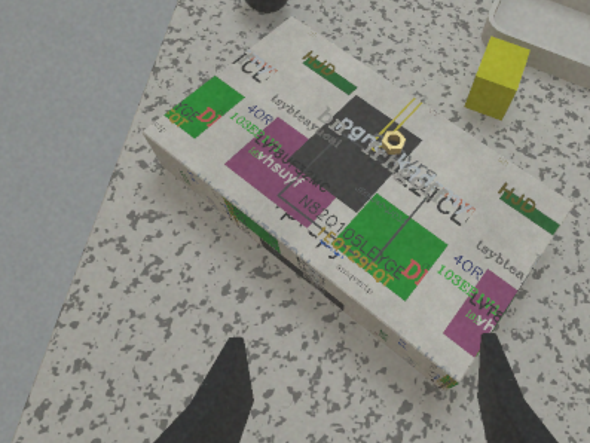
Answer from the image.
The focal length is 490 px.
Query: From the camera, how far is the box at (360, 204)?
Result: 288mm.
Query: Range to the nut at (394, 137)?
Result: 302mm.
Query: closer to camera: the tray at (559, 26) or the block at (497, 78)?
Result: The block.
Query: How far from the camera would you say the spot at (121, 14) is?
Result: 1449mm.
